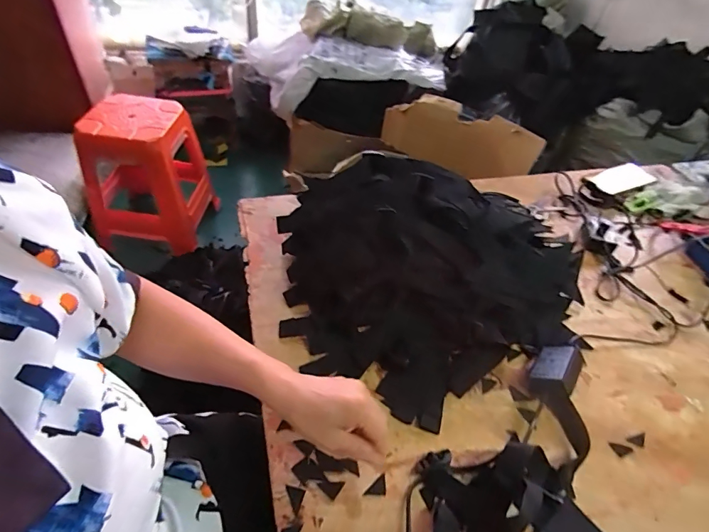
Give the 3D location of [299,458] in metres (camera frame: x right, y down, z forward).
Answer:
(-0.059, 0.208, 0.449)

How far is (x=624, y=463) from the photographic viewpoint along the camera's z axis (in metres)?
0.48

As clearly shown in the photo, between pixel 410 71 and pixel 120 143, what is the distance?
1064mm

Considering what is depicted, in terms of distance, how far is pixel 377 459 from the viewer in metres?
0.39

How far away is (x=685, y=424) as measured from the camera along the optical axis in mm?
515

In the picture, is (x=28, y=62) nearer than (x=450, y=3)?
Yes

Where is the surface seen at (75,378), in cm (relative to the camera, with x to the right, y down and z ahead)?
(-15.9, 6.4, 23.6)

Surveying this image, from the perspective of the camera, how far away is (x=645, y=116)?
1383 mm

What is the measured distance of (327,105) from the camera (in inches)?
63.02

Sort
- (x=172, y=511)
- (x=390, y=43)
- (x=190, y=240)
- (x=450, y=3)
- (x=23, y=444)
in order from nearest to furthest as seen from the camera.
(x=23, y=444) < (x=172, y=511) < (x=190, y=240) < (x=390, y=43) < (x=450, y=3)

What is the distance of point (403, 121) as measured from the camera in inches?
56.13

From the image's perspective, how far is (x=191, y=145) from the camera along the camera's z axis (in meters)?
1.48

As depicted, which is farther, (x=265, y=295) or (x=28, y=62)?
(x=28, y=62)

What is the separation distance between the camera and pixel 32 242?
222 millimetres

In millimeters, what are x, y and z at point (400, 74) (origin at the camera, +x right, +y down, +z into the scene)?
(178, -740, 1601)

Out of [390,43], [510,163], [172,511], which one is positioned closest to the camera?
[172,511]

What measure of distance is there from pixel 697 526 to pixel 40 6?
6.163 feet

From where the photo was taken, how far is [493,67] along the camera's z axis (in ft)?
5.00

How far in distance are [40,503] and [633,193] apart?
978 millimetres

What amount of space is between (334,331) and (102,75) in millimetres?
1858

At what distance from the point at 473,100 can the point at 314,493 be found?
1513mm

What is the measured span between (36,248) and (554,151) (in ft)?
5.36

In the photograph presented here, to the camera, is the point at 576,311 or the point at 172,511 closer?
the point at 172,511
